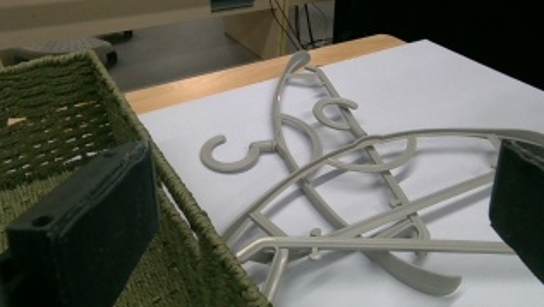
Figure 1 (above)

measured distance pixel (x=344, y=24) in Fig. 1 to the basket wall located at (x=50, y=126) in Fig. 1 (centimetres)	140.1
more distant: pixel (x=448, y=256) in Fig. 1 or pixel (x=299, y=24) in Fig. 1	pixel (x=299, y=24) in Fig. 1
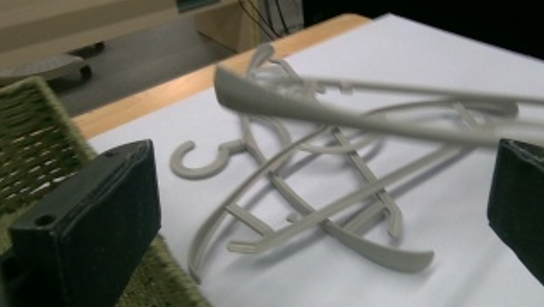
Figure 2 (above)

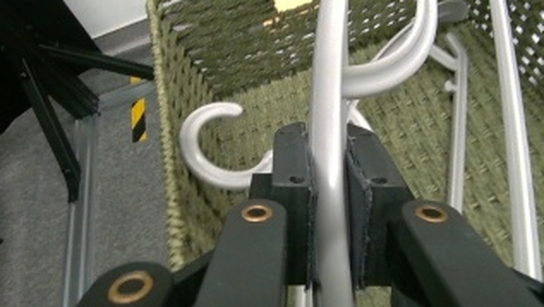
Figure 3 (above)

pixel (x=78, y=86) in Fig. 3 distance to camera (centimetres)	123.5
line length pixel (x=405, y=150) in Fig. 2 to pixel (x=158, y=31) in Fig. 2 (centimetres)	212.0
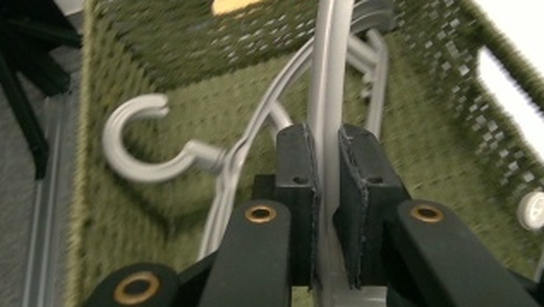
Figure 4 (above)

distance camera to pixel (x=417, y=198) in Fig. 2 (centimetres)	36.0
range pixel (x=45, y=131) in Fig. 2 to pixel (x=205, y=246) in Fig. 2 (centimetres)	18.9
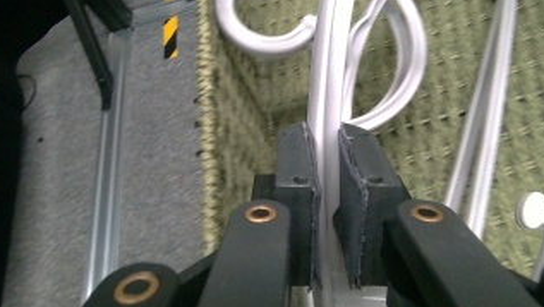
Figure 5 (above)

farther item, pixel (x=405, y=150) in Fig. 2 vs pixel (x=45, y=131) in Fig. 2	pixel (x=405, y=150) in Fig. 2
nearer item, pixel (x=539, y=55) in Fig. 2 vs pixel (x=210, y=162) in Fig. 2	pixel (x=210, y=162) in Fig. 2
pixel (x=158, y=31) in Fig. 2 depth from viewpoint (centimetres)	222.4
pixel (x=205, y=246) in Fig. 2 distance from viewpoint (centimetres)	31.1
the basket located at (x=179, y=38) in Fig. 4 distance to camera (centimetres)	33.8
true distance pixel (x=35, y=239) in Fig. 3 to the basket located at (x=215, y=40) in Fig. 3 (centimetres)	104.7
